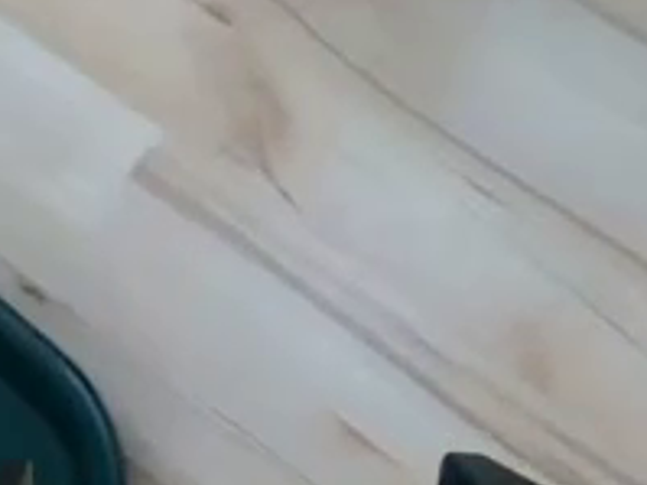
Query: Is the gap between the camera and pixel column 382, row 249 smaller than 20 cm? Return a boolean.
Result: false
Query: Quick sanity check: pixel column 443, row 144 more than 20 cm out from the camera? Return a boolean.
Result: true
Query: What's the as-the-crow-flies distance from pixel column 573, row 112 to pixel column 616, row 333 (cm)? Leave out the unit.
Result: 7.4
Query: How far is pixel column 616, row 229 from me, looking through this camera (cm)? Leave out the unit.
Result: 35.6
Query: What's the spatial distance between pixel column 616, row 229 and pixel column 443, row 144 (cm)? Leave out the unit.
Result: 6.0
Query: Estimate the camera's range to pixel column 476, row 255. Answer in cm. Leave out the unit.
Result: 35.6
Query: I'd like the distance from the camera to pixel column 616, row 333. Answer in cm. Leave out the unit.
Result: 34.7
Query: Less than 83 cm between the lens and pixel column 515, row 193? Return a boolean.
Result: true
